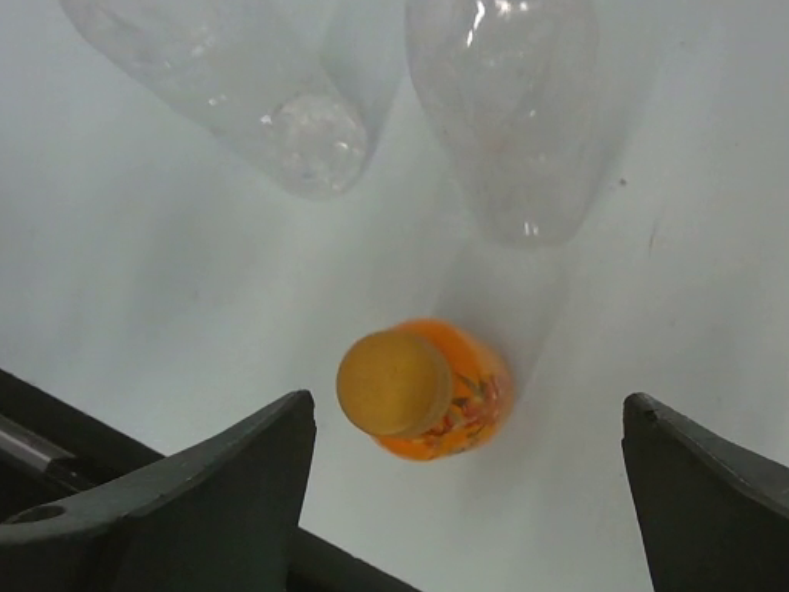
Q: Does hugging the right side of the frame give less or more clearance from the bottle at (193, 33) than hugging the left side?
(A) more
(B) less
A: A
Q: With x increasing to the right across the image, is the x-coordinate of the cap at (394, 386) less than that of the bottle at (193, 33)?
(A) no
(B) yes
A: A
